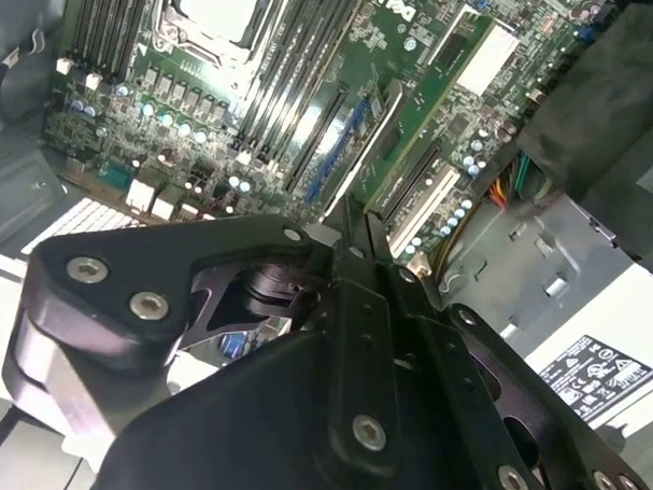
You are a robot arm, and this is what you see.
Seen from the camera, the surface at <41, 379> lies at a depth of 76 mm.
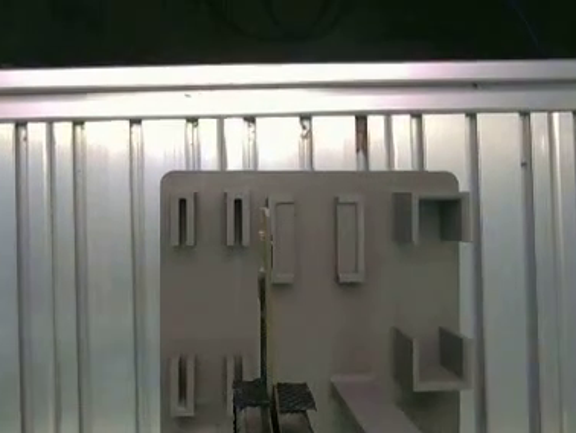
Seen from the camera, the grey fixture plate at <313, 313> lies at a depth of 424 mm.
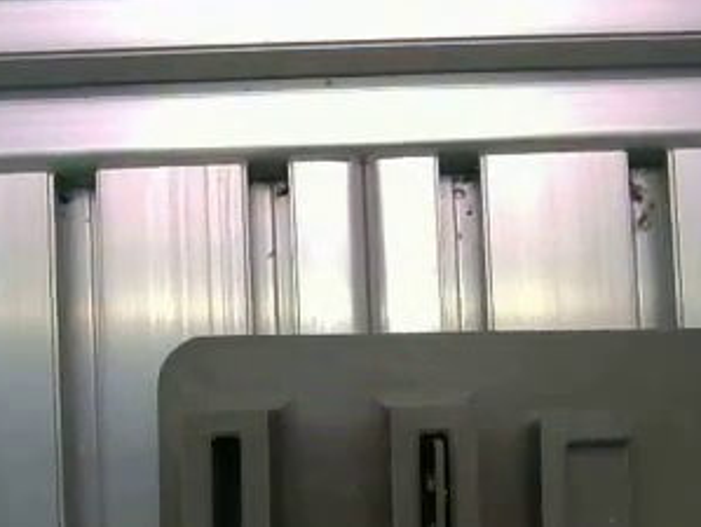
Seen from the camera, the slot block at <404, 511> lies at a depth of 165 mm.
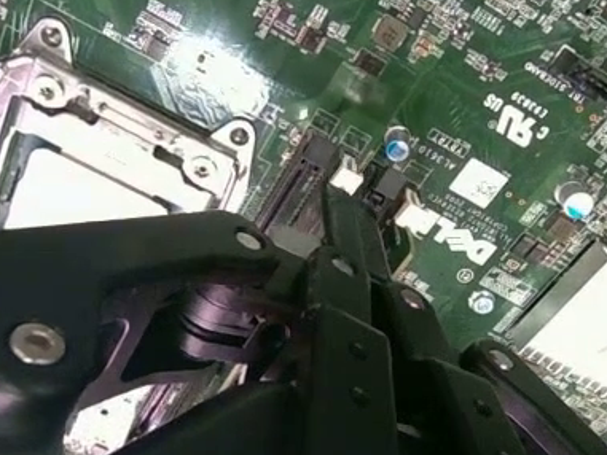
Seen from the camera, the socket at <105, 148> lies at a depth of 177 mm.
